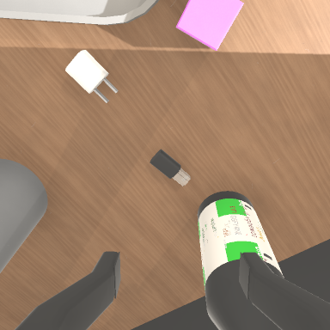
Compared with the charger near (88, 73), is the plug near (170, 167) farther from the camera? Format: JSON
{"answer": true}
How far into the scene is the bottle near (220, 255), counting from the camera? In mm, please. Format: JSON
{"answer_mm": 217}
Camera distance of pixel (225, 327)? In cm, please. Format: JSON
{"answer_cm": 18.5}
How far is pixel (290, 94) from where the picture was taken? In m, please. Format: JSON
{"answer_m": 0.250}
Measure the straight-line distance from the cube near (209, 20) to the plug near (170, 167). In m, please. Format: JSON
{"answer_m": 0.130}
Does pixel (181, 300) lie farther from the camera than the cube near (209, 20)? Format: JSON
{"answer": true}
